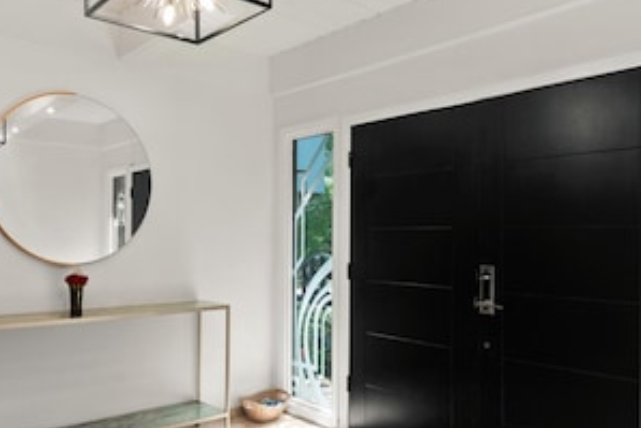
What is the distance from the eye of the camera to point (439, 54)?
348 centimetres

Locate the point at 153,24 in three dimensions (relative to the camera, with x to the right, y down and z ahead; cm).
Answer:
(-57, -63, 194)

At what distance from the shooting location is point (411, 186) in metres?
3.61

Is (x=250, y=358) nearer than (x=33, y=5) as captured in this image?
No

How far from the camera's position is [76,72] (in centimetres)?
341

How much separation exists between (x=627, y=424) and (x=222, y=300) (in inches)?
98.5

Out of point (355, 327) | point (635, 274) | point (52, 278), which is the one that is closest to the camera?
point (635, 274)

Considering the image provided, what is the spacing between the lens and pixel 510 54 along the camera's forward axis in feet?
10.4

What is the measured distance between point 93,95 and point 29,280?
3.89 feet

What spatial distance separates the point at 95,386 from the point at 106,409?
173mm

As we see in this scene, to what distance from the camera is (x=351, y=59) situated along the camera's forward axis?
3926 mm

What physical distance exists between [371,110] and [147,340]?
6.82 feet

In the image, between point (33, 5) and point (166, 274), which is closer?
point (33, 5)

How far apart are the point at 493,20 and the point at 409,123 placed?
0.73 m

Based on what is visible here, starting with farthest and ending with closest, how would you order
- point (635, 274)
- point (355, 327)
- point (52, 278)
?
point (355, 327) → point (52, 278) → point (635, 274)

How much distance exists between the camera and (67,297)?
3.32 metres

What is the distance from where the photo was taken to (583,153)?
9.53ft

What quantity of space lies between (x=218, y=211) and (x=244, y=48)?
3.91 feet

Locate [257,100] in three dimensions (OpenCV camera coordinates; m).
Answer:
(-0.51, -0.85, 4.42)

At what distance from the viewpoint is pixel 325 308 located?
4.18 meters

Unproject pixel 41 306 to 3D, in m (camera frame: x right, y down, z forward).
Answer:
(-1.63, 0.54, 3.21)

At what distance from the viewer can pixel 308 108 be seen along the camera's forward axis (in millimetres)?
4250

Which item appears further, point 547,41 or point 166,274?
point 166,274
